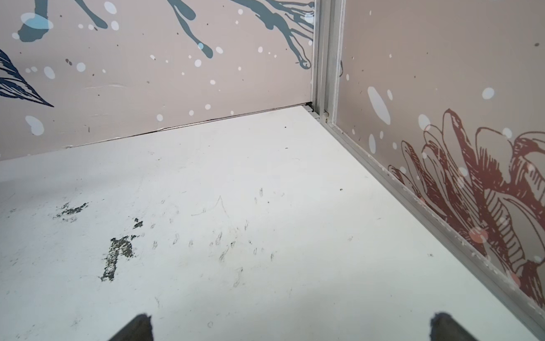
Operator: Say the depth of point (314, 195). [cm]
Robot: 31.7 cm.
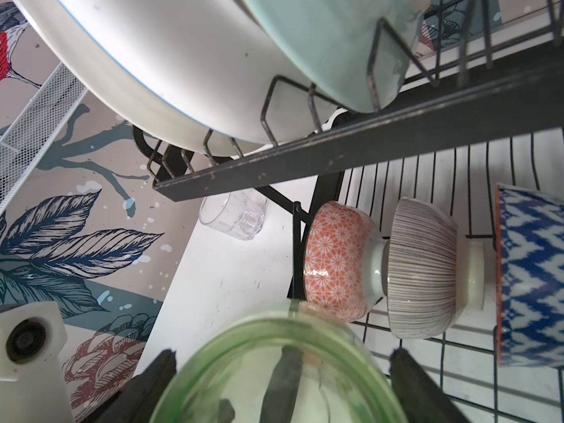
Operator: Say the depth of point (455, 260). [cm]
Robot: 19.7 cm.
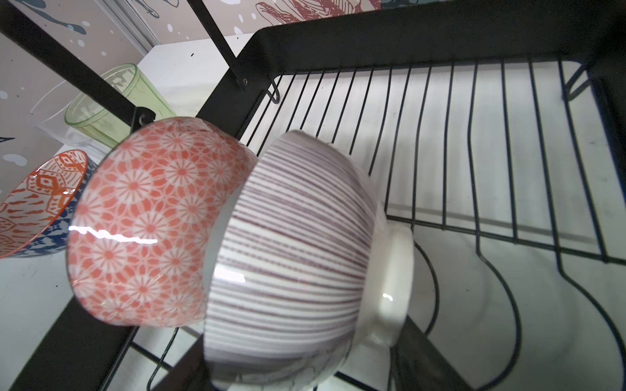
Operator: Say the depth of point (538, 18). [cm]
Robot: 15.8 cm.
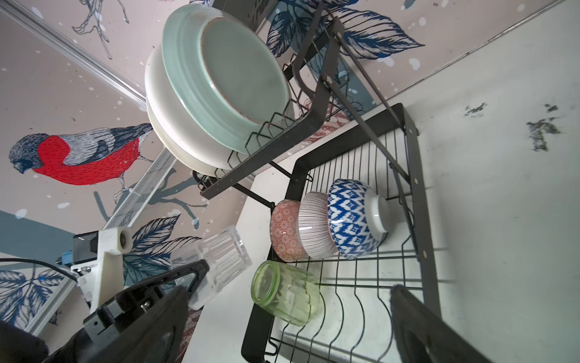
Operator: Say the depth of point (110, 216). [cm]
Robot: 64.7 cm.
